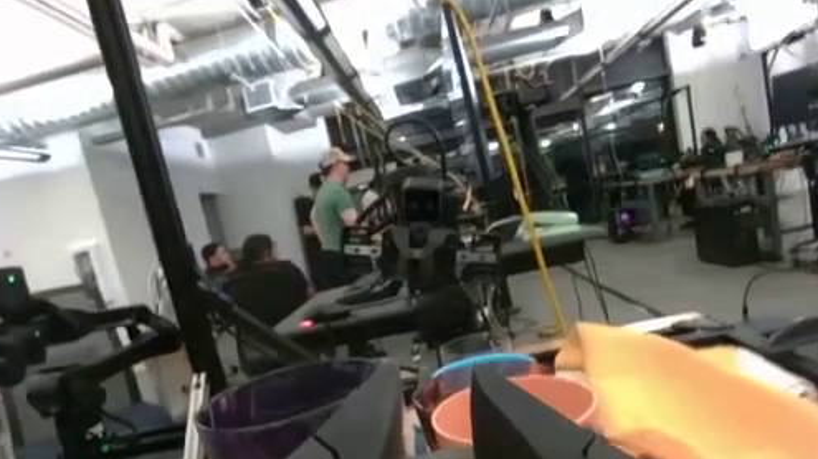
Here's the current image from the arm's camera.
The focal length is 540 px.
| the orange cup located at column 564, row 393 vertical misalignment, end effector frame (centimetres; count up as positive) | -7.8 |
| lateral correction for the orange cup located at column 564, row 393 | right |
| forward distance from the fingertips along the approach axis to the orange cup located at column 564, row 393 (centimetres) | 12.8 |
